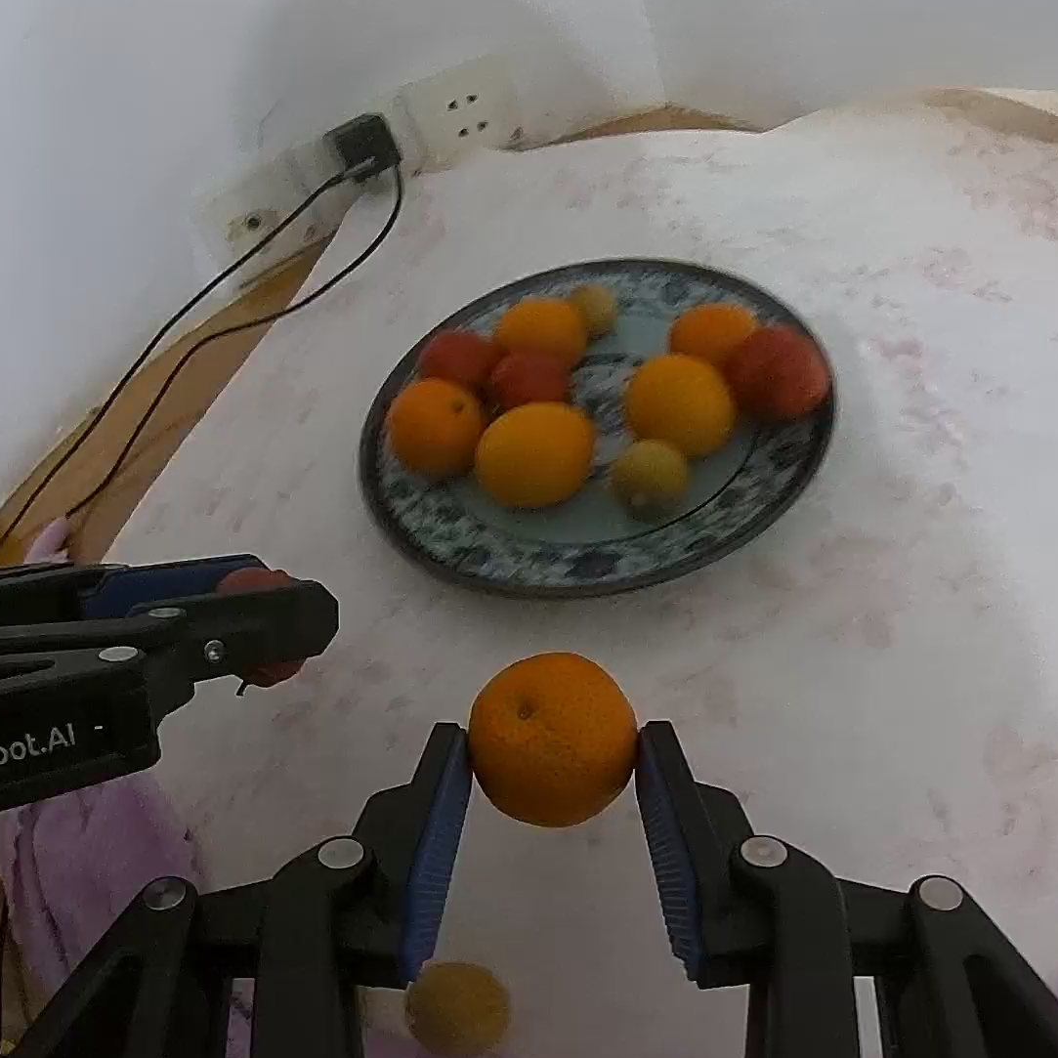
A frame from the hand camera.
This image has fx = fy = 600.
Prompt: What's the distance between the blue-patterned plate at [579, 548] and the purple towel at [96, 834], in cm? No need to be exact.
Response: About 21 centimeters, straight-line.

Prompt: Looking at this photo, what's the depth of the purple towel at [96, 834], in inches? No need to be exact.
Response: It's roughly 6 inches from the lens.

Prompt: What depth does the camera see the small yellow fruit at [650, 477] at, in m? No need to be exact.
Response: Looks like 0.17 meters.

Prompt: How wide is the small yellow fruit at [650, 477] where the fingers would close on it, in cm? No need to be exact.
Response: It's about 2 centimeters across.

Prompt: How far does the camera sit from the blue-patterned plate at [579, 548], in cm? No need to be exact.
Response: Around 19 centimeters.

